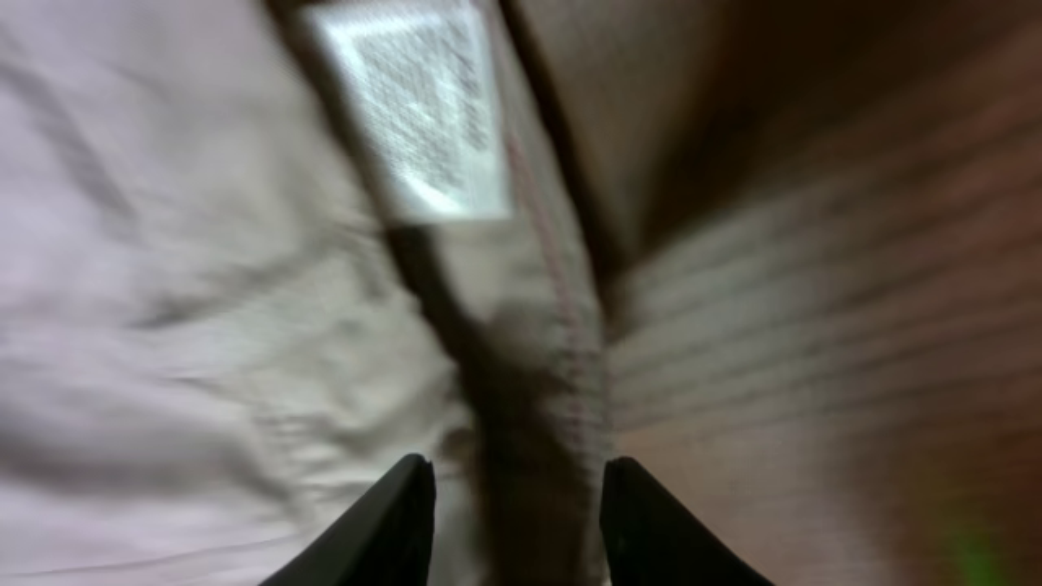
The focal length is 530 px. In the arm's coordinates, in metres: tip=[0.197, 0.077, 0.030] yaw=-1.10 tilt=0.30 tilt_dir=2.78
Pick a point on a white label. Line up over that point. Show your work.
White label: pixel (407, 49)
Where the gripper would land: (555, 336)
Offset right in the picture ≈ -0.031 m
Offset up in the picture ≈ 0.062 m
Picture right, in the arm's axes = (cos(yaw), sin(yaw)) = (cos(-1.10), sin(-1.10)) = (0.454, -0.891)
Picture up, in the arm's axes = (-sin(yaw), cos(yaw)) = (0.891, 0.454)
Move = offset right × picture right + offset up × picture up = -0.031 × (0.454, -0.891) + 0.062 × (0.891, 0.454) = (0.041, 0.056) m
New position = tip + move = (0.197, 0.077) + (0.041, 0.056) = (0.238, 0.133) m
Distance to move = √(0.041² + 0.056²) = 0.069 m
Already lined up (within 0.02 m)? 0.069 ≥ 0.02, so no
